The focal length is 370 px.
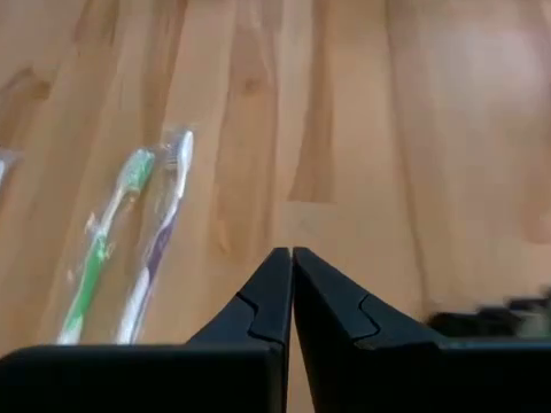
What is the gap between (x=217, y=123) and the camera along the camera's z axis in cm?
28.1

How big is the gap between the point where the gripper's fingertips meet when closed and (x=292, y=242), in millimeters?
141

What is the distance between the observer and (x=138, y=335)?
0.214 meters

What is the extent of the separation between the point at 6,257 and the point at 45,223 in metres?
0.030

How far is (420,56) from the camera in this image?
1.093 ft

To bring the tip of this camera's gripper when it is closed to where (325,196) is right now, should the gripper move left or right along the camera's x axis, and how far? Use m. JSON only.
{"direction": "right", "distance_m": 0.028}

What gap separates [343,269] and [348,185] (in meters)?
0.062

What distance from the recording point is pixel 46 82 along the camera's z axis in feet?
0.916

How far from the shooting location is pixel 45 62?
0.286 metres

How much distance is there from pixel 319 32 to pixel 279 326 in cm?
32.2

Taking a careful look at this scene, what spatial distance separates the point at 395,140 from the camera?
0.965ft

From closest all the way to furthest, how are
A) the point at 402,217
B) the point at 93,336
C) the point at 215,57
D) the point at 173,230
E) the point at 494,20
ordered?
the point at 93,336
the point at 173,230
the point at 402,217
the point at 215,57
the point at 494,20

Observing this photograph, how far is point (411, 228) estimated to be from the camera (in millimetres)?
264

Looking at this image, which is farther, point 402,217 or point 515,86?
point 515,86

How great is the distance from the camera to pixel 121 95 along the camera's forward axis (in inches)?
11.08

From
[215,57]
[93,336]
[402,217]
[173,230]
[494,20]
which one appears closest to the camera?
[93,336]

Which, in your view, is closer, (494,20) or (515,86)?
(515,86)

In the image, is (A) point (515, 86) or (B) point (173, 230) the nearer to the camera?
(B) point (173, 230)

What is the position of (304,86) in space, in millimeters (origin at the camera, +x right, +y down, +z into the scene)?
(24, -98, 305)

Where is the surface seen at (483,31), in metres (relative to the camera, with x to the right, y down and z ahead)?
(0.196, -0.165, 0.355)

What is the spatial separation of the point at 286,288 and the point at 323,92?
254 mm

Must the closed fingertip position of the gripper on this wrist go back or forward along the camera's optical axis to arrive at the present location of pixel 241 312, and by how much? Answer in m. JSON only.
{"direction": "back", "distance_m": 0.042}

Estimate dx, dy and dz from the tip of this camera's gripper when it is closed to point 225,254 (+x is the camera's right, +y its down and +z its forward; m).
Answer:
(-0.039, 0.013, 0.132)

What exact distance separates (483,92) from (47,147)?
1.151 feet

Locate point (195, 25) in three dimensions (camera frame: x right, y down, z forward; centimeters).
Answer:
(-6.9, -15.7, 31.9)

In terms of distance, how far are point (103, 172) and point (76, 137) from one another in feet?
0.122

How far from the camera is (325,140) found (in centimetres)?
28.6
